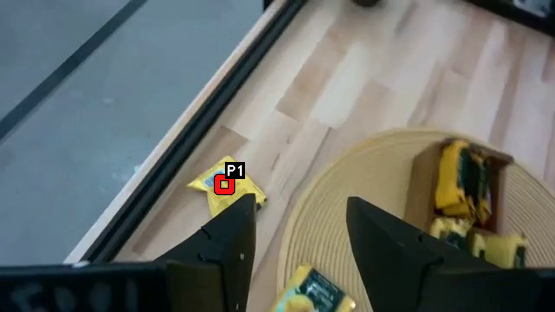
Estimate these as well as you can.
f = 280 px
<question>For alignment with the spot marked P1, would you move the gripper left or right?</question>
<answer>Left.</answer>
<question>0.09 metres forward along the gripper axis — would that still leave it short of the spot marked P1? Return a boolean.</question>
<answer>True</answer>
